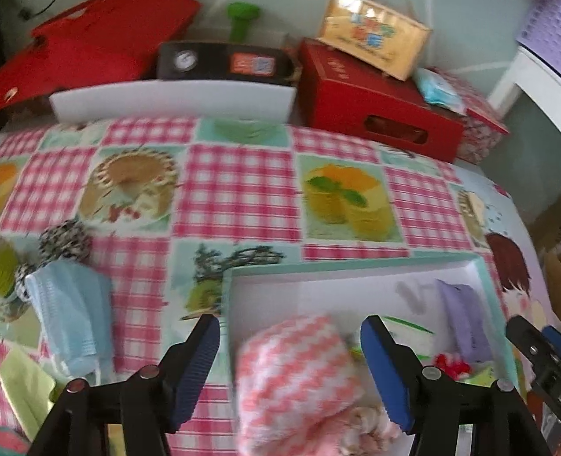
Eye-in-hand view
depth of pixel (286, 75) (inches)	13.8
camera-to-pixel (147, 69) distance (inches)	12.2
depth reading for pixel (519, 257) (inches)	12.1
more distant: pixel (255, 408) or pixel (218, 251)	pixel (218, 251)
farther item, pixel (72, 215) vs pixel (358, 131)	pixel (358, 131)
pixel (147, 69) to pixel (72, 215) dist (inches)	9.2
